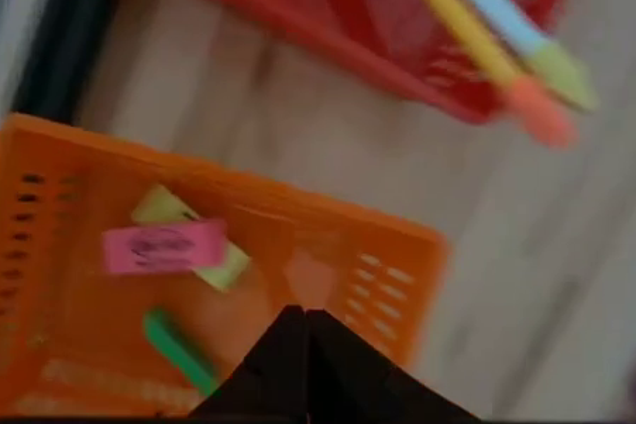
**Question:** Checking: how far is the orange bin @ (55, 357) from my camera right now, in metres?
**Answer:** Looks like 0.203 metres.

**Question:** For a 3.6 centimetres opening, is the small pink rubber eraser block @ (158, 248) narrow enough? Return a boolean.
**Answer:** True

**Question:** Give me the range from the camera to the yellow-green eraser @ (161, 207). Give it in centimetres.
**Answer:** The camera is 19.1 centimetres from the yellow-green eraser @ (161, 207).

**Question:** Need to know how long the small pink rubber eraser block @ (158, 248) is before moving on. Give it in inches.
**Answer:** I'd put the small pink rubber eraser block @ (158, 248) at 1.9 inches.

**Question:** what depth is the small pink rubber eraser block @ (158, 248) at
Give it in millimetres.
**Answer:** I'd say 179 millimetres.

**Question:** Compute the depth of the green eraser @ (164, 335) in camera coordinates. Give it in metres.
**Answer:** 0.192 metres or so.

